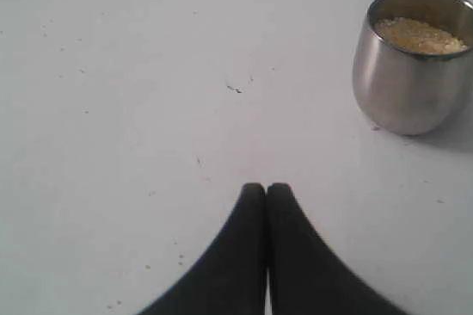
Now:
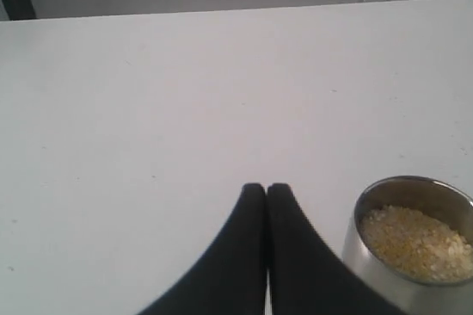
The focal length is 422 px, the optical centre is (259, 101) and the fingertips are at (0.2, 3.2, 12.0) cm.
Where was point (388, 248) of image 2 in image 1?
[394, 42]
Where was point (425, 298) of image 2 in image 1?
[422, 73]
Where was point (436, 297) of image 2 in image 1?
[430, 71]
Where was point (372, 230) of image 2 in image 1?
[383, 30]
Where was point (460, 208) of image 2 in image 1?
[457, 12]
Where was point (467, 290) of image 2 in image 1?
[454, 63]
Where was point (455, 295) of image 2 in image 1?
[445, 69]
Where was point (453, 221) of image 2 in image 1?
[454, 29]
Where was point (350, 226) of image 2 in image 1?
[364, 25]
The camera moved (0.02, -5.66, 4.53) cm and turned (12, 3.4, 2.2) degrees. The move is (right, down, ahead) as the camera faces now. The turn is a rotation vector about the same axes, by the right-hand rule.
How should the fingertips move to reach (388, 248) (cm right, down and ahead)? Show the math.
Same point in image 1: (394, 42)
Lens distortion: small
Without the rotation = (394, 42) rotated by (-12, -3.4, -2.2) degrees = (365, 127)
Parallax in y = 127 − 248 = -121 px
Pixels from centre = 127 − 101 = 26 px
Depth = (focal length × move down − pixels from centre × move ahead) / parallax = (422 × (-5.66) − 26 × 4.53) / (-121) = (-2388.52 − 117.78) / (-121) = -2506.3 / (-121) = 20.7 cm
Right of the camera = (x − centre x) × depth / focal length = (388 − 259) × 20.7 / 422 = 6.3 cm
Down from the camera = (y − centre y) × depth / focal length = (248 − 101) × 20.7 / 422 = 7.2 cm
From the fingertips = (right, down, depth) − fingertips = (6.3, 7.2, 20.7) − (0.2, 3.2, 12.0) = (6.1, 4.0, 8.7) cm
If I closed now, would that point be between the fingertips? no
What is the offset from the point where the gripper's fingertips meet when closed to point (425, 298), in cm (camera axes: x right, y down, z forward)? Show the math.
Same point in image 1: (422, 73)
Lens distortion: small
Without the rotation = (422, 73) rotated by (-12, -3.4, -2.2) degrees = (395, 156)
Parallax in y = 156 − 298 = -142 px
Pixels from centre = 156 − 101 = 55 px
Depth = (focal length × move down − pixels from centre × move ahead) / parallax = (422 × (-5.66) − 55 × 4.53) / (-142) = (-2388.52 − 249.15) / (-142) = -2637.67 / (-142) = 18.6 cm
Right of the camera = (x − centre x) × depth / focal length = (425 − 259) × 18.6 / 422 = 7.3 cm
Down from the camera = (y − centre y) × depth / focal length = (298 − 101) × 18.6 / 422 = 8.7 cm
From the fingertips = (right, down, depth) − fingertips = (7.3, 8.7, 18.6) − (0.2, 3.2, 12.0) = (7.1, 5.5, 6.6) cm
If I closed now, would that point be between the fingertips? no
